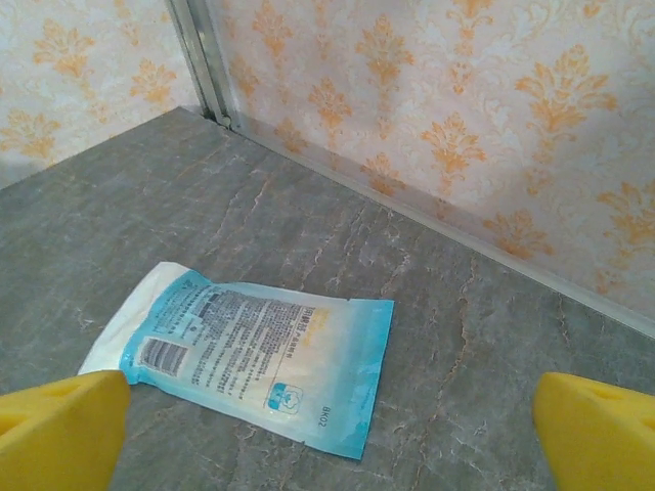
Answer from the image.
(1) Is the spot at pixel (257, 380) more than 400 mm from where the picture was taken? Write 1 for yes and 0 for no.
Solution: 0
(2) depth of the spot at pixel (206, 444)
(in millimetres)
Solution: approx. 209 mm
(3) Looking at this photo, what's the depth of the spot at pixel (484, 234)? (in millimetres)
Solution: approx. 349 mm
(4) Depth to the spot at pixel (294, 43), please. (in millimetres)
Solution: approx. 384 mm
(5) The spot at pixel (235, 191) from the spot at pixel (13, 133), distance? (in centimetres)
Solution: approx. 24.5 cm
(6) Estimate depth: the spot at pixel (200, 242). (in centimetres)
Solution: approx. 32.3 cm
